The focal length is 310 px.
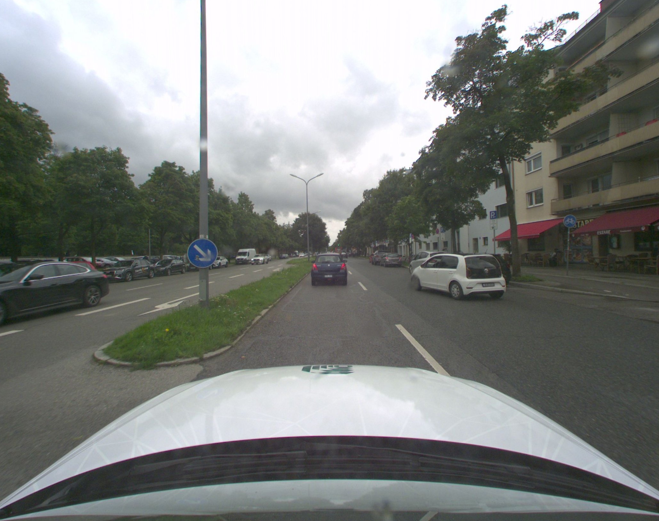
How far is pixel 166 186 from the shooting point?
31.8 metres

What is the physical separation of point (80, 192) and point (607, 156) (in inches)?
1254

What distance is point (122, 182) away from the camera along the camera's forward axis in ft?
68.4

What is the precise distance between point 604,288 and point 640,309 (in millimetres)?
4045

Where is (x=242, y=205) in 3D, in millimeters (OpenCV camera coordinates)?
(-16536, -10390, 57984)

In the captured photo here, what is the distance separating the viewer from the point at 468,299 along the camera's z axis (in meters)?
9.52

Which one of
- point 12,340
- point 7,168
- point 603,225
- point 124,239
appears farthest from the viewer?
point 124,239

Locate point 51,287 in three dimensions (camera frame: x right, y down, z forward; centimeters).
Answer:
(-739, 70, 808)

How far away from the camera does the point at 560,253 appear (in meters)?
20.9

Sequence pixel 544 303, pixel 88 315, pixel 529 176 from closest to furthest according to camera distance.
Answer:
pixel 88 315
pixel 544 303
pixel 529 176

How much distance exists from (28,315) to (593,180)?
95.6 feet

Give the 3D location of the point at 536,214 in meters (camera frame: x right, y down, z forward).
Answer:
(16.23, -3.62, 24.54)

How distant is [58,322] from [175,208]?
2740 centimetres

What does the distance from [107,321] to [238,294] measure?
322 cm

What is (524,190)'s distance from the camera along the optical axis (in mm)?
25917

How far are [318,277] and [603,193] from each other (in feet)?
57.6

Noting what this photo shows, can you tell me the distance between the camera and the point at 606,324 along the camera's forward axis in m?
6.57

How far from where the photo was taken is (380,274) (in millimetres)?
21169

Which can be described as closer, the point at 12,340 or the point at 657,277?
the point at 12,340

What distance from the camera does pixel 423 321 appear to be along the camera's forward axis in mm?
6885

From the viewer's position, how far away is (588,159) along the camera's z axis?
62.3 feet

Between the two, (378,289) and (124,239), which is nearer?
(378,289)
